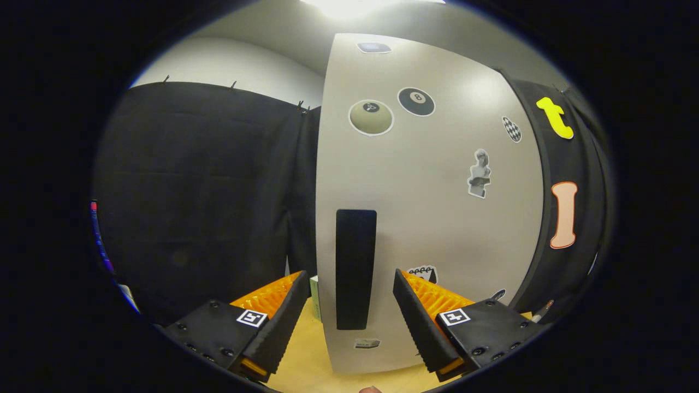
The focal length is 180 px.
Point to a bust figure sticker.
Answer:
(479,173)

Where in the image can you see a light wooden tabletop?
(306, 366)

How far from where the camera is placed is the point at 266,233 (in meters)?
0.85

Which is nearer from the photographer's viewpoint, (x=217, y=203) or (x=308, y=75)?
(x=217, y=203)

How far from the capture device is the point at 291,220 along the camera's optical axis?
96.5 centimetres

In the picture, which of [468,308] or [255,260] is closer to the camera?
[468,308]

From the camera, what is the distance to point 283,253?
0.91 m

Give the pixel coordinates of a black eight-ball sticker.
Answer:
[415,101]

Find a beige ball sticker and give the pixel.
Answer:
[371, 117]

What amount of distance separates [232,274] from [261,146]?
2.663 ft

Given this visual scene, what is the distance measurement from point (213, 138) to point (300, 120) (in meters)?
0.60

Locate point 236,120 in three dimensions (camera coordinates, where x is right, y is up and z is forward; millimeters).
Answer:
(-654, 534, 733)

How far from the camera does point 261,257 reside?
0.82 meters

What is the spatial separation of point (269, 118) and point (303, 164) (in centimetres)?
41.4

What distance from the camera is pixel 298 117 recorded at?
105.4 centimetres

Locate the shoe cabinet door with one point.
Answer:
(431, 219)

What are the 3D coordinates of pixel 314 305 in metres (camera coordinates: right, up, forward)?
(-0.134, -0.403, 0.510)

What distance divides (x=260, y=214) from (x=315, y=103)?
128.7 cm

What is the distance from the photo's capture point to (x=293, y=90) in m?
1.22

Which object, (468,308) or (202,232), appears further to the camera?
(202,232)

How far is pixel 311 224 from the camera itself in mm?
925

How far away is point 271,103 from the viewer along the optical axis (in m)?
0.90
